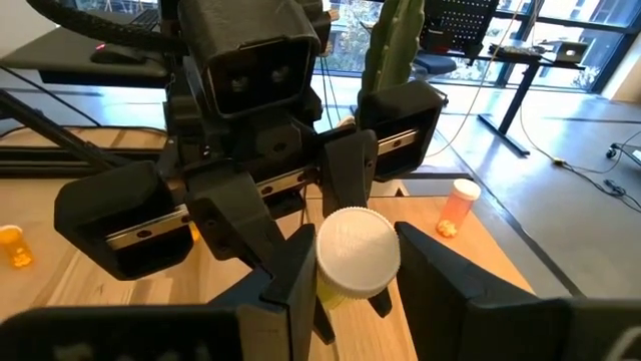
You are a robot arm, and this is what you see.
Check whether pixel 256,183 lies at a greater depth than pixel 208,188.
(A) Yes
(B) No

A

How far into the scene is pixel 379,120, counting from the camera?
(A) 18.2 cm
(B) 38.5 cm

A

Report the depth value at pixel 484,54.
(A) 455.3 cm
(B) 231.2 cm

B

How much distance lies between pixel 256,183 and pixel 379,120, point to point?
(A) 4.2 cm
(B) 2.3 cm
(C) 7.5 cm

C

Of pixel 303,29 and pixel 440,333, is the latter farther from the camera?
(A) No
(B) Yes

A

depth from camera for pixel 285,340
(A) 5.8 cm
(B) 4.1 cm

A

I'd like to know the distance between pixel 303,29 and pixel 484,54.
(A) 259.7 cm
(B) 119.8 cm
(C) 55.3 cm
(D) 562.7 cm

A

